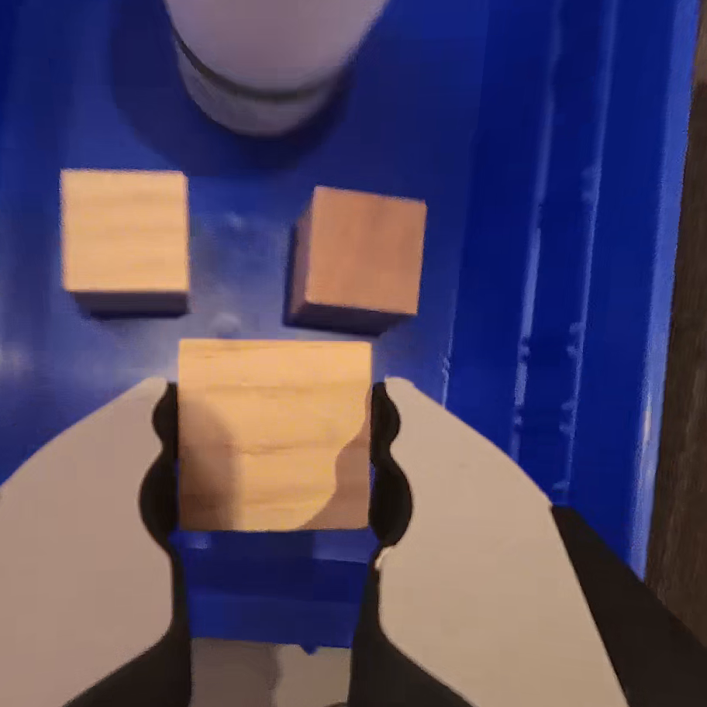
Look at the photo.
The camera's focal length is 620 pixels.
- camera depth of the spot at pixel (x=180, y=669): 0.067 m
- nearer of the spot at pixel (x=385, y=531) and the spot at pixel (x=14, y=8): the spot at pixel (x=385, y=531)
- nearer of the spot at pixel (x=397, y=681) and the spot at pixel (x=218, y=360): the spot at pixel (x=397, y=681)
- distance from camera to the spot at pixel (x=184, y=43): 0.215 m
